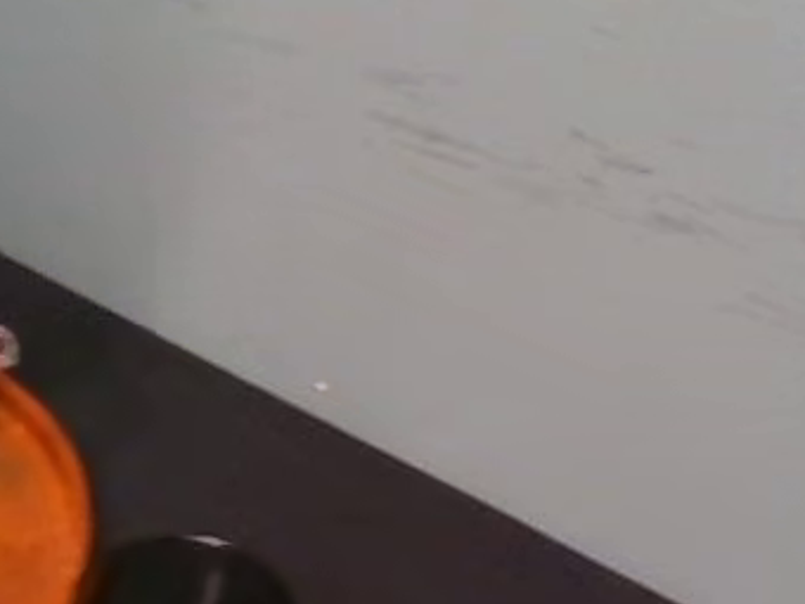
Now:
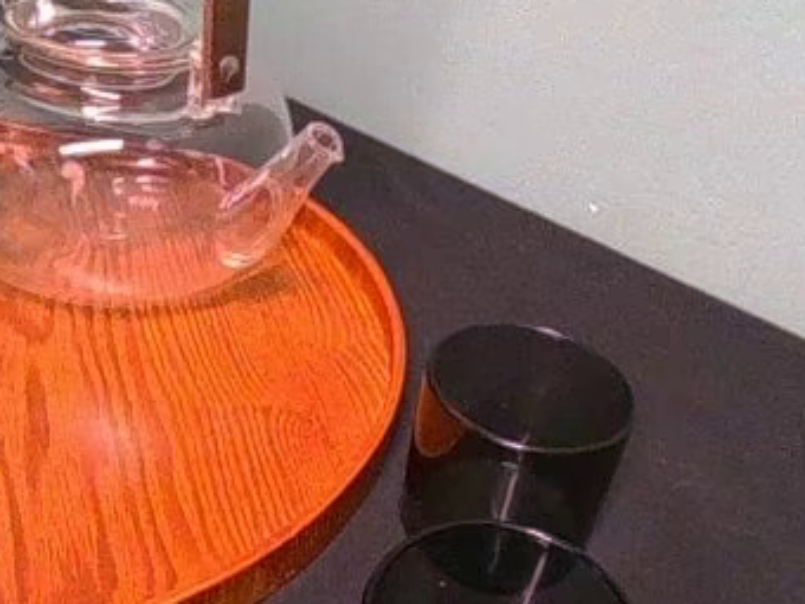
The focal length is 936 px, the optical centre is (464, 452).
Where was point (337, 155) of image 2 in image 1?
[8, 358]
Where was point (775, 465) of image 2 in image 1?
out of view
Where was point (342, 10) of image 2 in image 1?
[73, 183]
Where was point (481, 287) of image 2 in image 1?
[194, 471]
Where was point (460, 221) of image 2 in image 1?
[184, 398]
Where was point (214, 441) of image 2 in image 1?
out of view
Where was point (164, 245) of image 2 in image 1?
out of view
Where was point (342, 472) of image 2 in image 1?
out of view
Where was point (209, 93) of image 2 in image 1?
out of view
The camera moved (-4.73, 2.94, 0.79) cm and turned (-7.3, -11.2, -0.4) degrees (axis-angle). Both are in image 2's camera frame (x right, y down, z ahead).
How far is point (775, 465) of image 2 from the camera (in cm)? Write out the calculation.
In image 1: out of view, so can't triangulate
Depth by eye ≈ 37.6 cm
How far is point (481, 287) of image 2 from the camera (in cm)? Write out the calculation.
In image 1: (194, 471)
Lens distortion: small
Without the rotation = (194, 471) rotated by (7.3, 11.2, 0.4) degrees = (383, 351)
Parallax in x = 383 - 481 = -98 px
Pixels from centre = 383 - 464 = -81 px
Depth = (focal length × move right - pixels from centre × move ahead) / parallax = (936 × (-4.73) - (-81) × 0.79) / (-98) = (-4427.28 - (-63.99)) / (-98) = -4363.29 / (-98) = 44.5 cm
